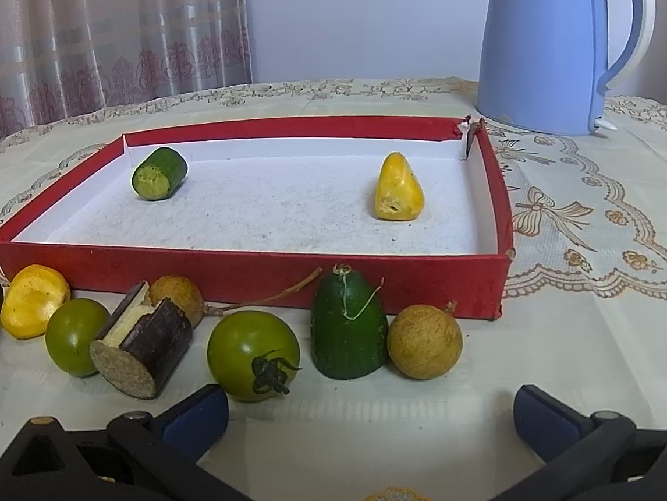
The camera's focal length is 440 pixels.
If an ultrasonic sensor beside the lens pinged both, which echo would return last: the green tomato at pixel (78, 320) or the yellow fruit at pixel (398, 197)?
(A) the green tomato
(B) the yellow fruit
(B) the yellow fruit
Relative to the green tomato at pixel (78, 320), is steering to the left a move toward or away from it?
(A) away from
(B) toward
(B) toward
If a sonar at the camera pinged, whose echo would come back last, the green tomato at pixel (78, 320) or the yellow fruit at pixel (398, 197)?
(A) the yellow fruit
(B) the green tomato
(A) the yellow fruit
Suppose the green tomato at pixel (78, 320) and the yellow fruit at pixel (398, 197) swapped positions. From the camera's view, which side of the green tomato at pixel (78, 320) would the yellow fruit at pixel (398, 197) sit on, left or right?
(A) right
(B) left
(B) left
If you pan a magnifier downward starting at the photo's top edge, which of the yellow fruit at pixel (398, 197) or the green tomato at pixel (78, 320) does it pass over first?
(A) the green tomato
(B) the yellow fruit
(B) the yellow fruit
